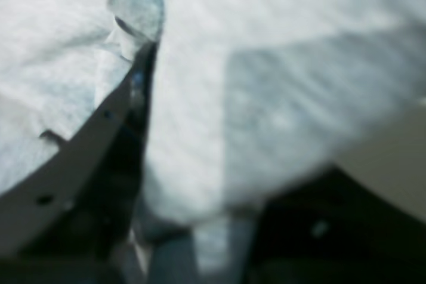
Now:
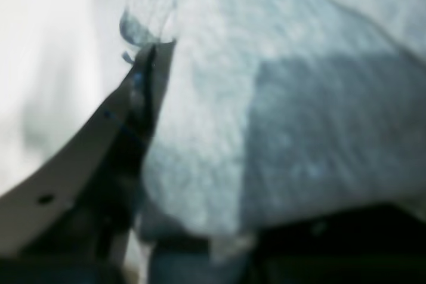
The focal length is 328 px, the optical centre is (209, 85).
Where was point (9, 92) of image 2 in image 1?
out of view
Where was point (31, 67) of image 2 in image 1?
out of view
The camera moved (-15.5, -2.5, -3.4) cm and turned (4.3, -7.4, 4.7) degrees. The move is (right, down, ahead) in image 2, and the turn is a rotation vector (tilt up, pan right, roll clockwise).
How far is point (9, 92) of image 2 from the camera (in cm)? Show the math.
Same point in image 1: out of view, so can't triangulate
Depth by eye ≈ 31.2 cm
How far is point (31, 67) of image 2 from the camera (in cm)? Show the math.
Same point in image 1: out of view, so can't triangulate
Depth by eye ≈ 29.4 cm
